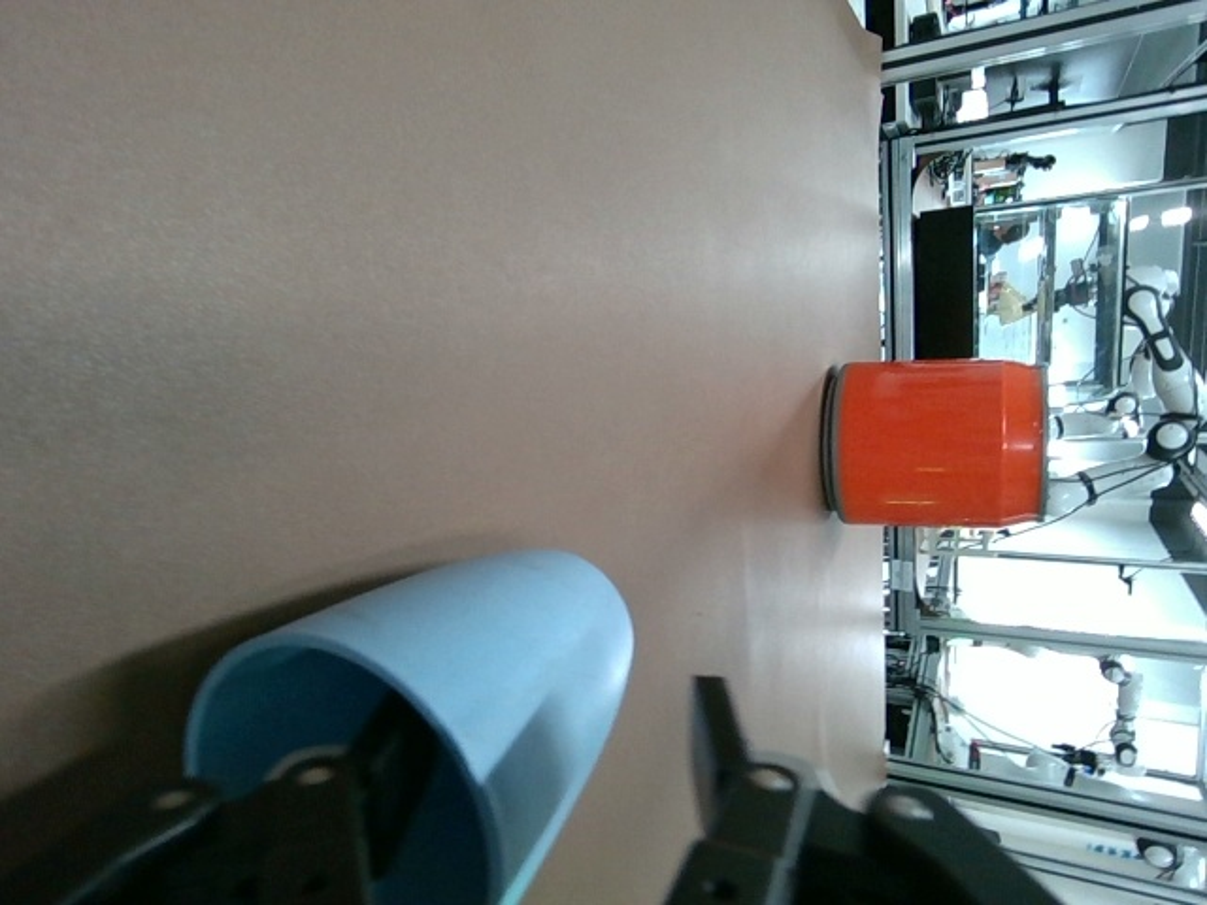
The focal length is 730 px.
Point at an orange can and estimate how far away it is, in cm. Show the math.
Location: (932, 444)
Edge pixels: (933, 361), (933, 525)
Size in the image = 525 − 361 = 164 px
Actual size ≈ 16.1 cm
Depth = focal length × actual size / size in the image = 730 × 16.1 / 164 = 71.7 cm
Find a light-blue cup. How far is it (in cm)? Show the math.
Location: (510, 649)
Edge pixels: (292, 624), (581, 788)
Size in the image = √((581 − 292)² + (788 − 624)²) = 332 px
Actual size ≈ 7.2 cm
Depth = focal length × actual size / size in the image = 730 × 7.2 / 332 = 15.8 cm
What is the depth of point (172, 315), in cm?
14.8
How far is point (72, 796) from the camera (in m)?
0.132
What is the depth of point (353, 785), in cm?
11.6
